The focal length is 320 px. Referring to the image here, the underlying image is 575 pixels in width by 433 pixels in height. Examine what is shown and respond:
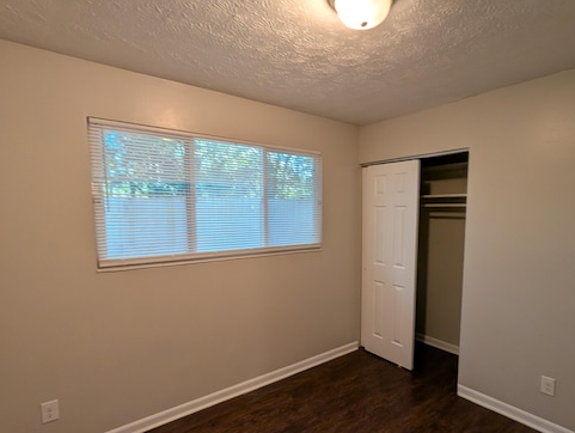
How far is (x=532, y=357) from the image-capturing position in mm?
2019

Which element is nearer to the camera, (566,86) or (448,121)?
(566,86)

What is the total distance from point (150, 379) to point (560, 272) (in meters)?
2.94

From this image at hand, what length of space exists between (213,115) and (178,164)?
0.48 metres

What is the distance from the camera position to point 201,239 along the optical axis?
2534mm

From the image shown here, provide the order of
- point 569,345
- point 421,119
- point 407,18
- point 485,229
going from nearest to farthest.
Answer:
1. point 407,18
2. point 569,345
3. point 485,229
4. point 421,119

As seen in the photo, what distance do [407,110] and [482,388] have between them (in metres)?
2.45

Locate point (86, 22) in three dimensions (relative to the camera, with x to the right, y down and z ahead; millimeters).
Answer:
(-952, -927, 1758)

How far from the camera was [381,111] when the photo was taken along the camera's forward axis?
293cm

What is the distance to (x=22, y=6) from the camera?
1.66 m

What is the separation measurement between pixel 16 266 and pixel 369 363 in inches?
115

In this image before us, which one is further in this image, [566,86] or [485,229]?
[485,229]

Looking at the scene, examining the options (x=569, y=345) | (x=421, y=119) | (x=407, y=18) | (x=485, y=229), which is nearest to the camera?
(x=407, y=18)

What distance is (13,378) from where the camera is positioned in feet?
6.37

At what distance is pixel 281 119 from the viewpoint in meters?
2.94

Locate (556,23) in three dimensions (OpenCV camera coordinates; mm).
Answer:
(1301, -926, 1471)

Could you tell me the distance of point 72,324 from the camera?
209 centimetres

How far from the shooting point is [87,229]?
214cm

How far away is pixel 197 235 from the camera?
2.52 m

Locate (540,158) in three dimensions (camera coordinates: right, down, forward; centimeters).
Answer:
(174, -40, 203)

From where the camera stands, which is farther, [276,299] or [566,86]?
[276,299]

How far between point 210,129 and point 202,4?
3.59ft

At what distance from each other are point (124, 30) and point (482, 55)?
1.94 meters
